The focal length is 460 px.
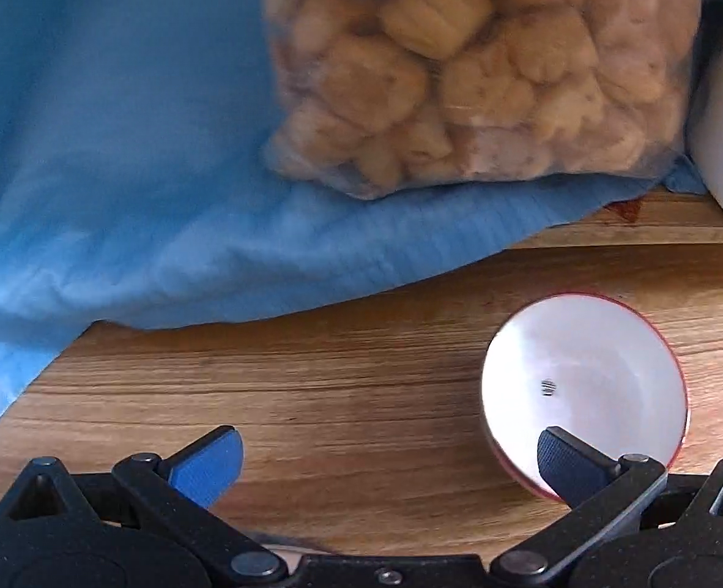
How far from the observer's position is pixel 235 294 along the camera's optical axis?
18.2 cm

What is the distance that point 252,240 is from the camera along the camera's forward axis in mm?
166

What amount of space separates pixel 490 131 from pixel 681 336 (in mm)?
159

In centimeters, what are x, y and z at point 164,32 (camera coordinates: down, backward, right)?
(-12.0, -17.0, -9.1)

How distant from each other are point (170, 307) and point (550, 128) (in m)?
0.167

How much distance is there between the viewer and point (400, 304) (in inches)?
9.05

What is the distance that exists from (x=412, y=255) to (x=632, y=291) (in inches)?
5.36

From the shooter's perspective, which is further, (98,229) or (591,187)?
(98,229)

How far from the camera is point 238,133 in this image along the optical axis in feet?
0.642

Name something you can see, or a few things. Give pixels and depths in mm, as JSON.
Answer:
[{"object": "wooden table", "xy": [353, 376], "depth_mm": 211}, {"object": "blue cloth", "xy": [79, 144], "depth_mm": 194}]

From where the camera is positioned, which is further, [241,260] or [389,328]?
[389,328]

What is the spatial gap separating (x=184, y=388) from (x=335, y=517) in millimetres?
102

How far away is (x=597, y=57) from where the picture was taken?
0.363ft

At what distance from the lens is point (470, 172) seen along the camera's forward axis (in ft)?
0.500

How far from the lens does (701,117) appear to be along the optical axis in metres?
0.145

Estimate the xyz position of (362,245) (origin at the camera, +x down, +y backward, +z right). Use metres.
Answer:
(-0.018, -0.166, 0.000)

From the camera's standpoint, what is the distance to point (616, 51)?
0.356ft

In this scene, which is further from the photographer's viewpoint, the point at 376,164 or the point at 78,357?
the point at 78,357
